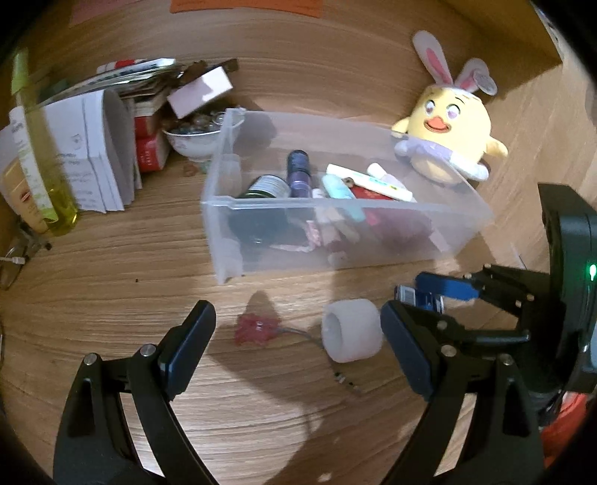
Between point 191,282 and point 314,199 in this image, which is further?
point 191,282

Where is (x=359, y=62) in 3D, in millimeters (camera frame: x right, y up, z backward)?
(98, 283, -271)

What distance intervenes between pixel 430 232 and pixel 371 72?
0.969 ft

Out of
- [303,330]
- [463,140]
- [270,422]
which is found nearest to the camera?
[270,422]

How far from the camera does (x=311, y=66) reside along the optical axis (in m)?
0.27

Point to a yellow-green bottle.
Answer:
(40,168)

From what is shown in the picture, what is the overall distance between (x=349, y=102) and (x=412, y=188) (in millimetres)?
177

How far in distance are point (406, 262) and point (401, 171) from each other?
170 mm

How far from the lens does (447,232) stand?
17.5 cm

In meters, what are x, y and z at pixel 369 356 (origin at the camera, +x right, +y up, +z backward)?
(0.043, -0.068, -0.120)

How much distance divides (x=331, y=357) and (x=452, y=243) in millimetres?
165

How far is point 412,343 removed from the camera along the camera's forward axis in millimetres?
74

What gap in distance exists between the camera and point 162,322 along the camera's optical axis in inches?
5.23

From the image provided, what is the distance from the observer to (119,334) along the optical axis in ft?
0.39

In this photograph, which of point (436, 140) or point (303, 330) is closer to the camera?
point (303, 330)

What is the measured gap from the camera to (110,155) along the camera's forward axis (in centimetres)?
14.4

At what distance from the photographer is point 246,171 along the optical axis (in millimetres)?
259

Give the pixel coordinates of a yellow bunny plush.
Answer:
(447, 141)

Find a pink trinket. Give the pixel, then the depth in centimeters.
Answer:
[258, 328], 13.8 centimeters

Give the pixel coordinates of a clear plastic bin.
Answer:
(373, 246)

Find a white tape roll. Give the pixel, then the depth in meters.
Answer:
[353,329], 0.116 meters

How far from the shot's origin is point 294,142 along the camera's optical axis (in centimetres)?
24.9

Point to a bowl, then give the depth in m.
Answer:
(190,141), 0.218 m
